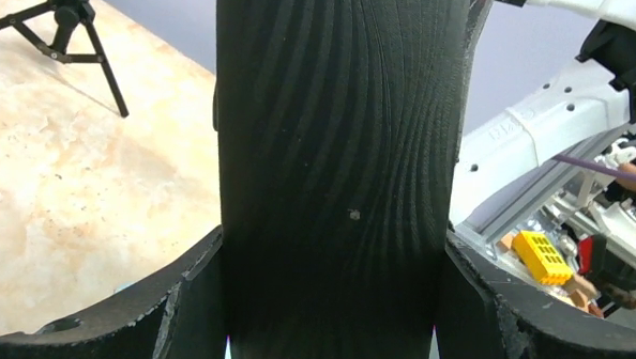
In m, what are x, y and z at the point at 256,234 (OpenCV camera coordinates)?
(-0.015, 0.013, 0.111)

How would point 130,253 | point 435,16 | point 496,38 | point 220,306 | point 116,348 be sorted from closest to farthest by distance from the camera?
point 116,348
point 435,16
point 220,306
point 130,253
point 496,38

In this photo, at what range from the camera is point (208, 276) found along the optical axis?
0.361 feet

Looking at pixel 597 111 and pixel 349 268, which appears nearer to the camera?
pixel 349 268

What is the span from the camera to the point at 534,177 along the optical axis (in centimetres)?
71.0

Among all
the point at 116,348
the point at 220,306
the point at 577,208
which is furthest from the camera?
the point at 577,208

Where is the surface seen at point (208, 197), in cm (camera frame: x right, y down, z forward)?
(-11.8, 1.9, 50.5)

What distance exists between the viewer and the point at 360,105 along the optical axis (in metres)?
0.10

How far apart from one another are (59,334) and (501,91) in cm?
73.7

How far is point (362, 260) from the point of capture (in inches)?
4.30

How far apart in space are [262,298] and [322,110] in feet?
0.17

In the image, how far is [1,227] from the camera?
0.35 meters

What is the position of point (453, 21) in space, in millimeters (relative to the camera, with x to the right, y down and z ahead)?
(29, -33, 97)

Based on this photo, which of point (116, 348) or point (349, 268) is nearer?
point (116, 348)

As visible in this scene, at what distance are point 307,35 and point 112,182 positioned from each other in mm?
403

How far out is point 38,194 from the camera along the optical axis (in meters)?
0.39

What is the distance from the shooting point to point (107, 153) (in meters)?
0.47

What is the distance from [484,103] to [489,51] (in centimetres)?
8.2

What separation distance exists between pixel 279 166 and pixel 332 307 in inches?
1.48

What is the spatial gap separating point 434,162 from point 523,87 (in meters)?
0.67

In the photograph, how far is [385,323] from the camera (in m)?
0.12

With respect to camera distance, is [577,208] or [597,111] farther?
[577,208]

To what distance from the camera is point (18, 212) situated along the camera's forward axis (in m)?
0.37
